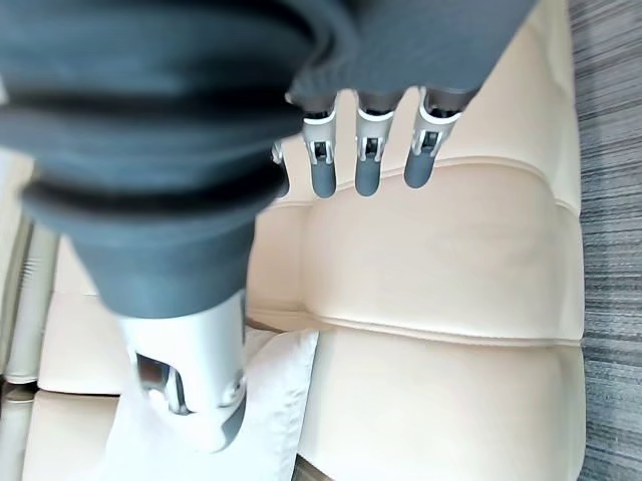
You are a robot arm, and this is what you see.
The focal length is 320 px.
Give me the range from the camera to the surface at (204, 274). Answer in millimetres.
around 54 mm
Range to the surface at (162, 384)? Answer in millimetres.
around 63 mm
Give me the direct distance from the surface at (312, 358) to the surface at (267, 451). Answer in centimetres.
around 14.5 cm
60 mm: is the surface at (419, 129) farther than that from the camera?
yes
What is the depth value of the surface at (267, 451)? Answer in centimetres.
around 46.2 cm
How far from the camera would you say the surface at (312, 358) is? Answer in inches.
around 19.7 in
